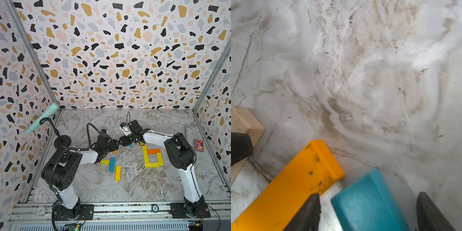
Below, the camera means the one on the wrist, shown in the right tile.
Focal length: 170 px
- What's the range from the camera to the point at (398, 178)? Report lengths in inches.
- 4 in, roughly.
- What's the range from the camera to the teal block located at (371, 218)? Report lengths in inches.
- 4 in, roughly.
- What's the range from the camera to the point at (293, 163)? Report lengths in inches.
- 5 in, roughly.
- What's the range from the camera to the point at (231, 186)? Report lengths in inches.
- 6 in, roughly.
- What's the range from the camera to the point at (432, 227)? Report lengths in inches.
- 3 in, roughly.
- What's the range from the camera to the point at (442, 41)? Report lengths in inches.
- 4 in, roughly.
